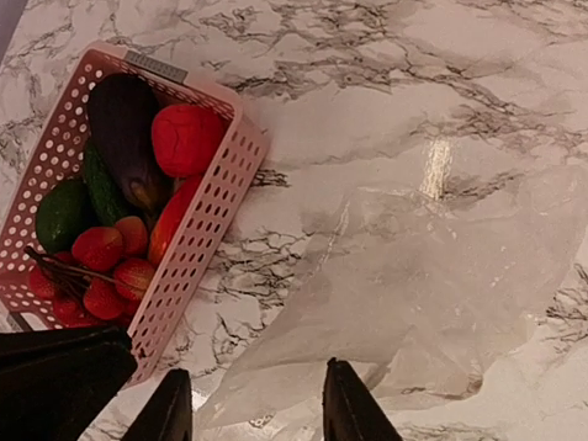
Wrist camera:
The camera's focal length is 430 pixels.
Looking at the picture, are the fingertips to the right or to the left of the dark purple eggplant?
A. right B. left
A
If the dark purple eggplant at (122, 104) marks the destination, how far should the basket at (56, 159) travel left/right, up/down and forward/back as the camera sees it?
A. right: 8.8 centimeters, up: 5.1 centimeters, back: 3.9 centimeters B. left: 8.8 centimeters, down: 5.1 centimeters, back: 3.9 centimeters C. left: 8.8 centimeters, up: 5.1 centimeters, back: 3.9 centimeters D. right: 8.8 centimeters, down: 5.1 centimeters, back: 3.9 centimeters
A
